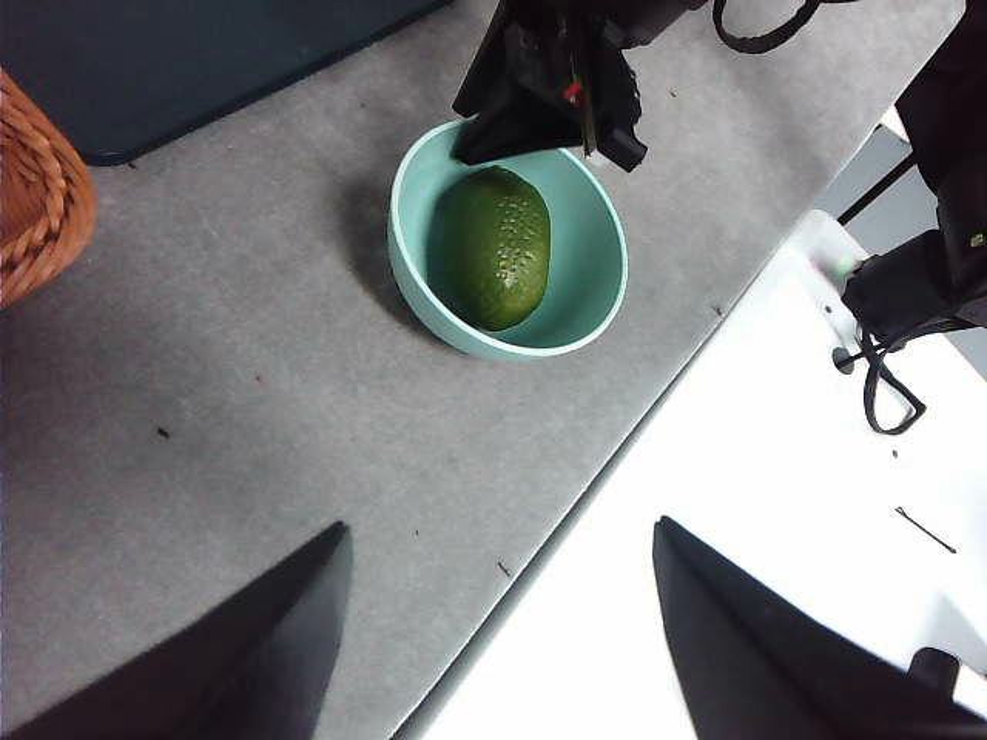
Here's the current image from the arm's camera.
Consider the teal bowl @ x=588, y=265. Is the wicker basket @ x=47, y=185 to its right or its left in the image? Return JSON. Answer: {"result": "left"}
Suppose the teal bowl @ x=588, y=265 doesn't move. Would the wicker basket @ x=47, y=185 have to travel farther from the camera or closer to the camera to reach it? Return JSON. Answer: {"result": "farther"}
